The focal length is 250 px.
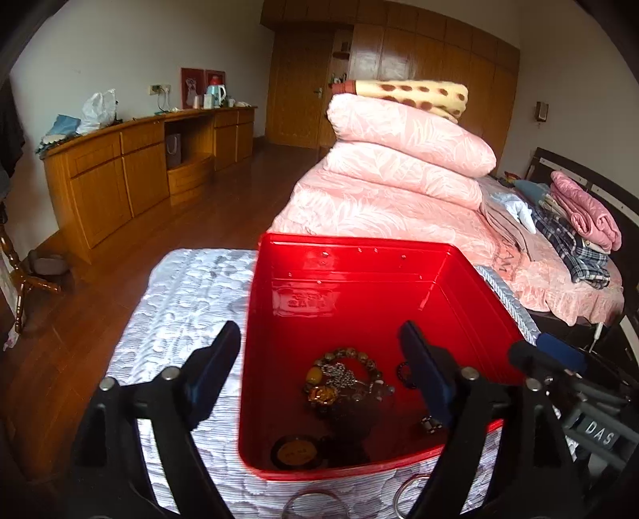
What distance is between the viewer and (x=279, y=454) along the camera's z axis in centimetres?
13.3

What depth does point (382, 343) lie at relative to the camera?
24.4 centimetres

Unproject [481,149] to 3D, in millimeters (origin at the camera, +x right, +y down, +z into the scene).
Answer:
(595, -419, 701)

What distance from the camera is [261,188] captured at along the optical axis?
1.977m

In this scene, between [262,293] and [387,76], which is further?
[387,76]

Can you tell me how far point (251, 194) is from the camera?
1848 mm

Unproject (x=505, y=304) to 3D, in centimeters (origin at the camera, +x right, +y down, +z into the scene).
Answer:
(30.1, 6.9, 31.6)

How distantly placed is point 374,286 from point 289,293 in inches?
4.37

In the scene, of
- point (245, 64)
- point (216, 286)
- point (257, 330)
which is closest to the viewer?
point (257, 330)

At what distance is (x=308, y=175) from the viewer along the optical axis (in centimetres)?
83.4

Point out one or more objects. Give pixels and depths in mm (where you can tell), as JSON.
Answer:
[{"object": "red tin", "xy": [359, 296], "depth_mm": 299}, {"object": "brown bead bracelet", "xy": [345, 359]}]

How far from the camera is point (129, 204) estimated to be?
1.143m

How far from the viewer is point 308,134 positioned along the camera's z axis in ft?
11.452

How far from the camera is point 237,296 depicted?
0.273 meters

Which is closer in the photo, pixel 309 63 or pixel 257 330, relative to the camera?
pixel 257 330

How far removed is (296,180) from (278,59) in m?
2.555

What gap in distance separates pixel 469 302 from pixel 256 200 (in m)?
1.721

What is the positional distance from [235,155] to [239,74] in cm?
135.4
